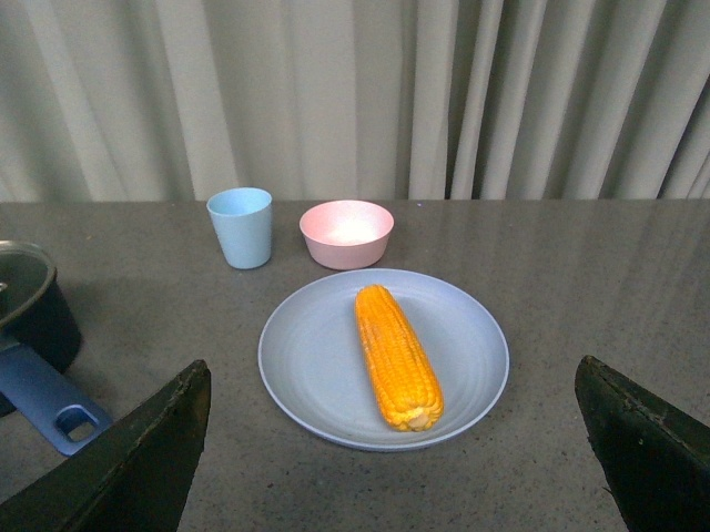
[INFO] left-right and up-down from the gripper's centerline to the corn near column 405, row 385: 1.1 inches to the right, 6.7 inches down
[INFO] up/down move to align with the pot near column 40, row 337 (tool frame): 6.4 inches down
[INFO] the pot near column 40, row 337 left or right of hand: left
